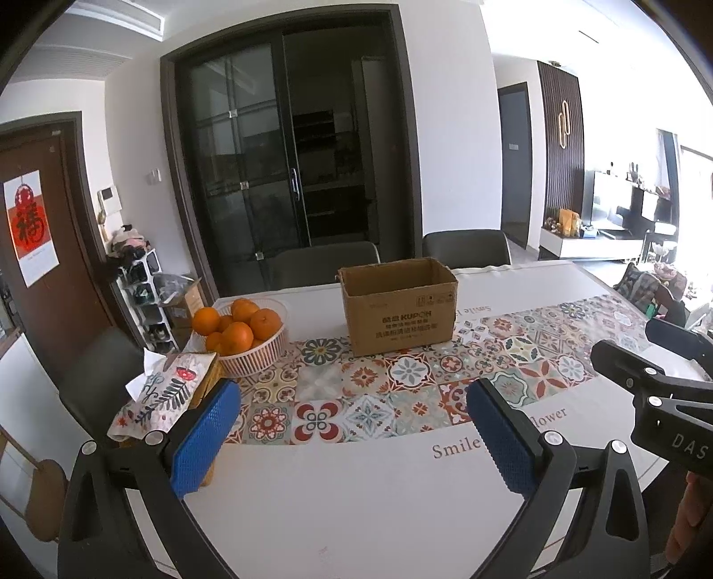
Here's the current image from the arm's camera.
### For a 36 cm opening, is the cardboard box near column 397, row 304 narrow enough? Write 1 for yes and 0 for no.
1

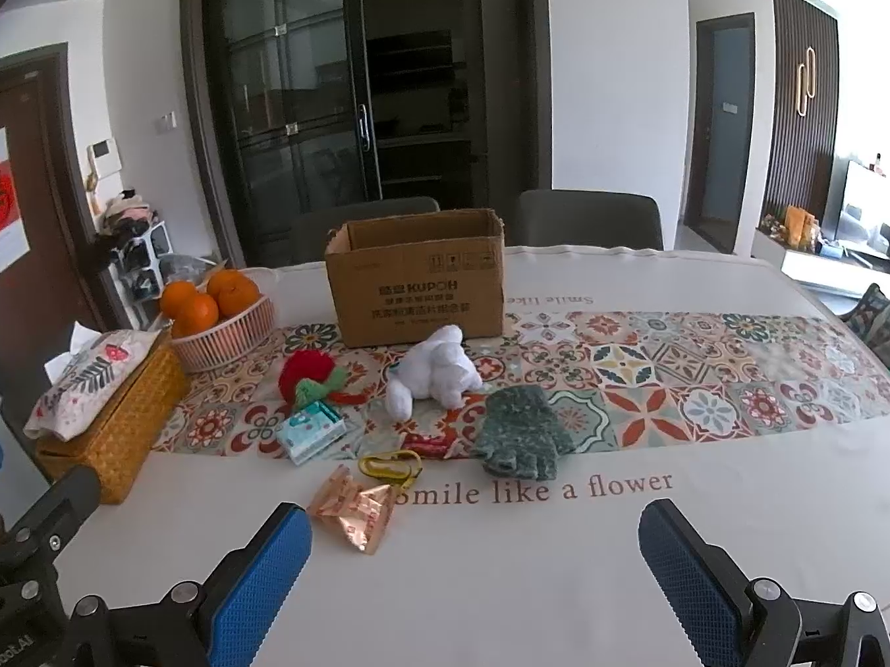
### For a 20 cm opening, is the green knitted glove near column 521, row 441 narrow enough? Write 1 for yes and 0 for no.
1

